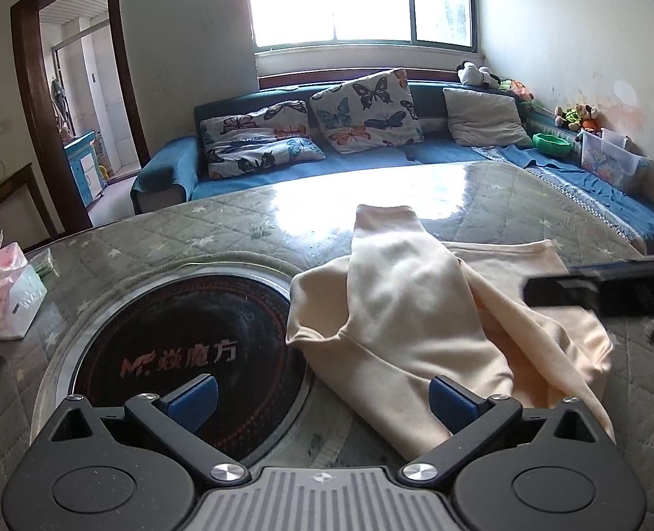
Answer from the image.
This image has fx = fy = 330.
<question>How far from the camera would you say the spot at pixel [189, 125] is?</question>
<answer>1.8 m</answer>
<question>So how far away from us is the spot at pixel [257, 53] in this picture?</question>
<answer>2.2 m</answer>
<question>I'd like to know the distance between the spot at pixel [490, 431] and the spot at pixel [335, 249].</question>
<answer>0.3 m</answer>
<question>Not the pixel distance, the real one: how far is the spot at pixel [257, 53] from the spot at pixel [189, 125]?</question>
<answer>0.9 m</answer>
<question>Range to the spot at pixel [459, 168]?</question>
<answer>0.6 m</answer>
